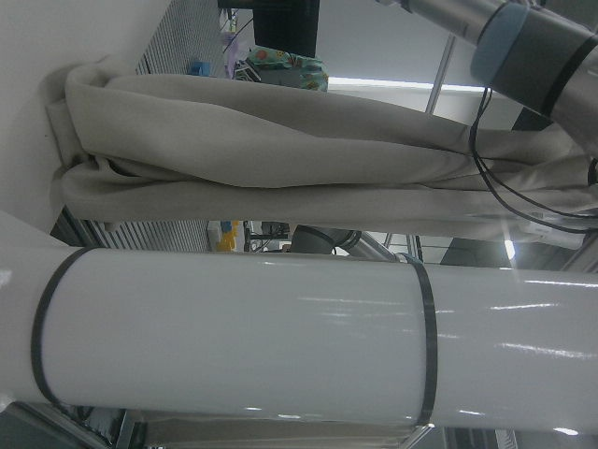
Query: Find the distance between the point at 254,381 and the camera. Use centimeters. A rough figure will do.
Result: Approximately 29 centimeters.
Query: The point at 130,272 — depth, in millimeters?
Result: Approximately 312 millimeters.
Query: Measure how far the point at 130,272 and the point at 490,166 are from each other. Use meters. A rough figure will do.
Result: Approximately 0.61 meters.
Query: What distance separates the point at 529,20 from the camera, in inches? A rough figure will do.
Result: Approximately 23 inches.
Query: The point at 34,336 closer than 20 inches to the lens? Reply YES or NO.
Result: YES.
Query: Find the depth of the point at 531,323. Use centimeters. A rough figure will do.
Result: Approximately 29 centimeters.
